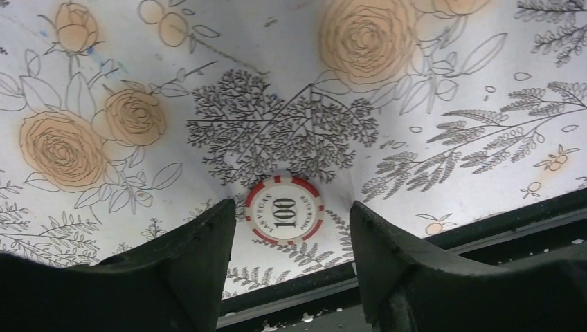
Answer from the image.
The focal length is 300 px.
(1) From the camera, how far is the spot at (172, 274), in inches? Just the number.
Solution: 2.9
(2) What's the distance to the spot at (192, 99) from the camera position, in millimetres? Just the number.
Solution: 130
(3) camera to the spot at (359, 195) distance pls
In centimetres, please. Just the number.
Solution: 15.0
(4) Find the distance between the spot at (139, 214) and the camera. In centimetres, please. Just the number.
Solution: 15.5
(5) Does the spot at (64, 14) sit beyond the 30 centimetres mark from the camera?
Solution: no
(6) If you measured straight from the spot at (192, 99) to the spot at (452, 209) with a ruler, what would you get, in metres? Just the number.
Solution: 0.138
